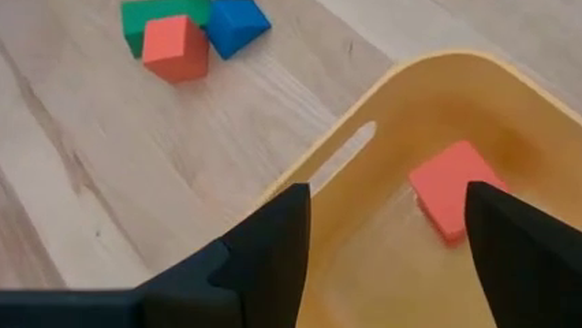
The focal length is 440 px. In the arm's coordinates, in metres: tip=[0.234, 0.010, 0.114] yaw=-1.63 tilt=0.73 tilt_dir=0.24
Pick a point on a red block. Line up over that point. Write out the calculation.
Red block: pixel (454, 190)
Going straight down, the gripper lands at: (428, 237)
Offset right in the picture ≈ 0.016 m
Offset up in the picture ≈ 0.015 m
Picture right, in the arm's axes = (cos(yaw), sin(yaw)) = (cos(-1.63), sin(-1.63)) = (-0.059, -0.998)
Picture up, in the arm's axes = (-sin(yaw), cos(yaw)) = (0.998, -0.059)
Move = offset right * picture right + offset up * picture up = 0.016 * (-0.059, -0.998) + 0.015 * (0.998, -0.059) = (0.014, -0.017) m
Goal = tip + move = (0.234, 0.010) + (0.014, -0.017) = (0.248, -0.007) m
Length of the move = sqrt(0.014^2 + (-0.017)^2) = 0.022 m
Lined up to begin with (within 0.02 m)? 0.022 >= 0.02, so no
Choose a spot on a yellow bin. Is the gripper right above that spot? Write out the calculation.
Yellow bin: pixel (560, 149)
Going straight down, the gripper lands at: (428, 237)
Offset right in the picture ≈ 0.056 m
Offset up in the picture ≈ 0.027 m
Picture right, in the arm's axes = (cos(yaw), sin(yaw)) = (cos(-1.63), sin(-1.63)) = (-0.059, -0.998)
Picture up, in the arm's axes = (-sin(yaw), cos(yaw)) = (0.998, -0.059)
Move = offset right * picture right + offset up * picture up = 0.056 * (-0.059, -0.998) + 0.027 * (0.998, -0.059) = (0.024, -0.057) m
Goal = tip + move = (0.234, 0.010) + (0.024, -0.057) = (0.258, -0.047) m
Length of the move = sqrt(0.024^2 + (-0.057)^2) = 0.062 m
Lined up (within 0.02 m)? 0.062 >= 0.02, so no
